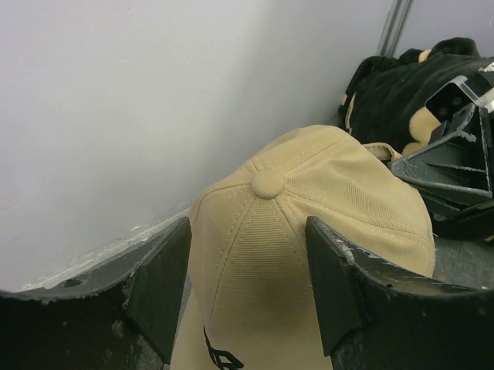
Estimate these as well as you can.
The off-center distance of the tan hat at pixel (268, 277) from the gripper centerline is 1.0 centimeters to the right.
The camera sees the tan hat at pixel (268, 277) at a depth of 15.1 centimeters.
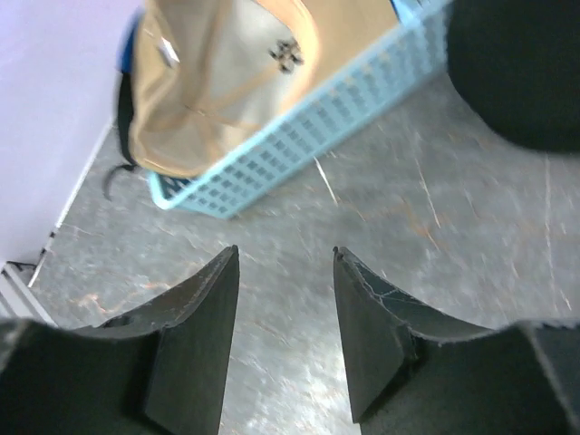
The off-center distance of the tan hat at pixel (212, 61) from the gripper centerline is 8.3 centimeters to the left.
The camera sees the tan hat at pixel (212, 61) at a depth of 38.9 centimeters.
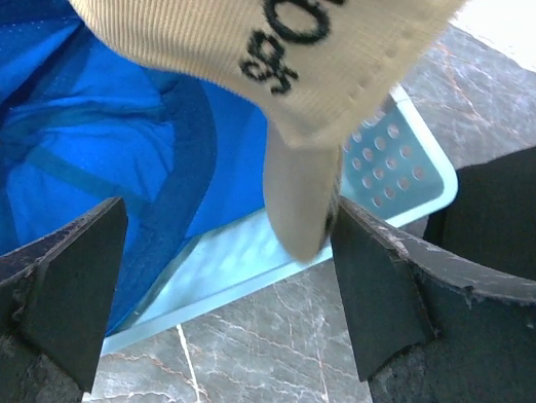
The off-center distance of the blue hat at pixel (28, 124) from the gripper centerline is 13.6 centimeters to the left.
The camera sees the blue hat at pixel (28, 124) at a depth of 27.2 centimeters.
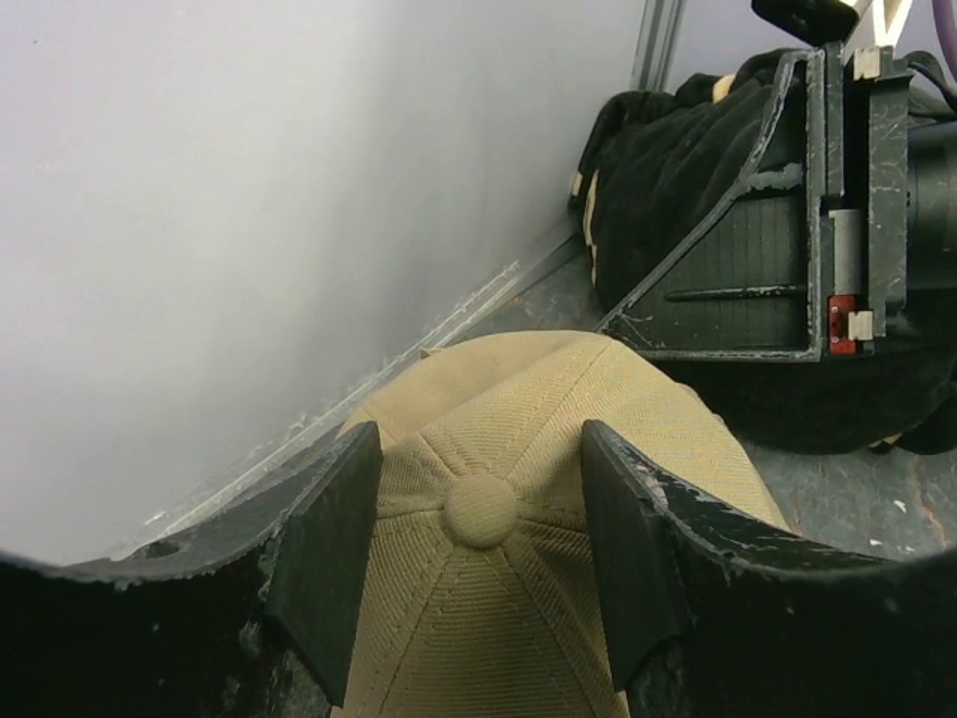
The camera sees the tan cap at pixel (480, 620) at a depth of 12.8 centimeters.
